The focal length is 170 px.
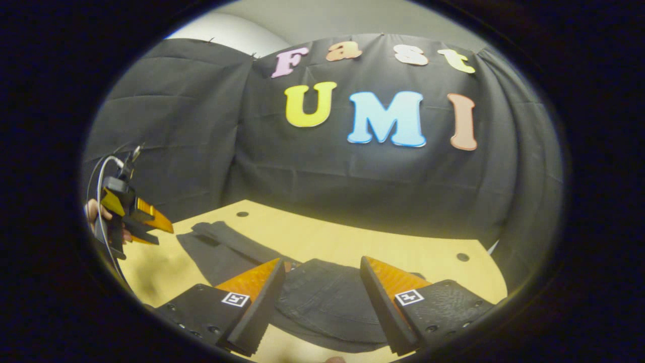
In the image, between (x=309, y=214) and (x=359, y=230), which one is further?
(x=309, y=214)

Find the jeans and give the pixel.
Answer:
[327,297]

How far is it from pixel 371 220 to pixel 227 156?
90.5 centimetres

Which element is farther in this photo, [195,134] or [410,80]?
[195,134]

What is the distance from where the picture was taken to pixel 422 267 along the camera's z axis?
1.000ft

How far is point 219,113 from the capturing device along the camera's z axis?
2.464 feet

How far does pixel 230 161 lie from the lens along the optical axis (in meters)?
0.886

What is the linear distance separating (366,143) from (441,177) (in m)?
0.342

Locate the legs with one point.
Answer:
(227, 244)

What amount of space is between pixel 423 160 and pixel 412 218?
261 millimetres

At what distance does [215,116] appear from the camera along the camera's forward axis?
73.3 cm

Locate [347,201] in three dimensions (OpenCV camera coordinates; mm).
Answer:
(98, 75, 653)

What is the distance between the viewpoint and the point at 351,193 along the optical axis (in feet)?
2.114

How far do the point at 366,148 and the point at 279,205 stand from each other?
523 millimetres

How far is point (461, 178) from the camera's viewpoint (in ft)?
1.553

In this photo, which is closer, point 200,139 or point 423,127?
point 423,127

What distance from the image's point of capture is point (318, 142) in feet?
2.261

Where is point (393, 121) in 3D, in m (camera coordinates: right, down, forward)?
(0.274, -0.284, 0.548)

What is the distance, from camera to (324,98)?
25.89 inches
